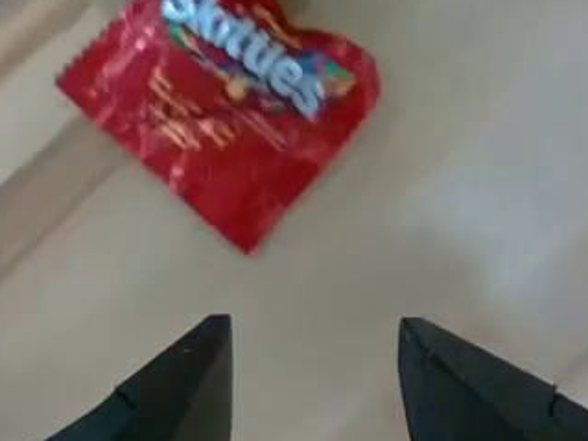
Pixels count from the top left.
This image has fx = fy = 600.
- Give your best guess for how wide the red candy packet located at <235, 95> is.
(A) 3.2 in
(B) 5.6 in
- A
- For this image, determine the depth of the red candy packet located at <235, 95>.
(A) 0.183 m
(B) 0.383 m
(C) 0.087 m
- A
